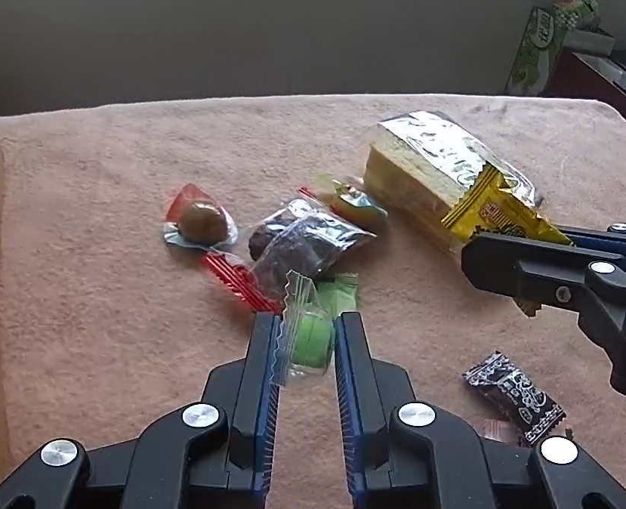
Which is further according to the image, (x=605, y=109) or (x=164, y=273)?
(x=605, y=109)

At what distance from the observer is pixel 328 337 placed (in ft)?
0.372

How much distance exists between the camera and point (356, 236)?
24.3 centimetres

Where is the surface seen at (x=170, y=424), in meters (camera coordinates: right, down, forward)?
(-0.025, 0.031, 0.077)

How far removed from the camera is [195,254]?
245 mm

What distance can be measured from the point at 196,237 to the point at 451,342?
0.143 meters

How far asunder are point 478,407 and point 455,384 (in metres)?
0.016

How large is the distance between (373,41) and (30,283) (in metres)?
0.776

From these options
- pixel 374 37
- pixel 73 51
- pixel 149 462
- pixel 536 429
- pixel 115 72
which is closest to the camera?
pixel 149 462

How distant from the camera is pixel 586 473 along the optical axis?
6.0cm

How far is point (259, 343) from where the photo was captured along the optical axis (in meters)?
0.101

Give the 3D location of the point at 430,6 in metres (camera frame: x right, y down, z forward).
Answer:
(0.230, -0.472, 0.782)

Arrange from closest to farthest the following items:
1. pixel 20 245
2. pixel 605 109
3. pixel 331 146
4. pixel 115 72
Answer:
pixel 20 245 < pixel 331 146 < pixel 605 109 < pixel 115 72

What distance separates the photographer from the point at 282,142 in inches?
12.72

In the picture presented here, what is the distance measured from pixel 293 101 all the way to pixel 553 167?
230 mm

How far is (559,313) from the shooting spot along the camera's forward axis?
9.71 inches

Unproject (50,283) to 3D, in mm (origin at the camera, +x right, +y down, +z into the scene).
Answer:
(-135, 18, 213)

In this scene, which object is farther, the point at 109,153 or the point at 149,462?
the point at 109,153

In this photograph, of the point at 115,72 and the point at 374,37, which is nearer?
the point at 115,72

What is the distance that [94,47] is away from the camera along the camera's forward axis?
65.2 centimetres

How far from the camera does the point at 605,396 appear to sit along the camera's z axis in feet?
0.682

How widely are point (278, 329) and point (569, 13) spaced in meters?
0.991

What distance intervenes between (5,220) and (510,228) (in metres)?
0.267
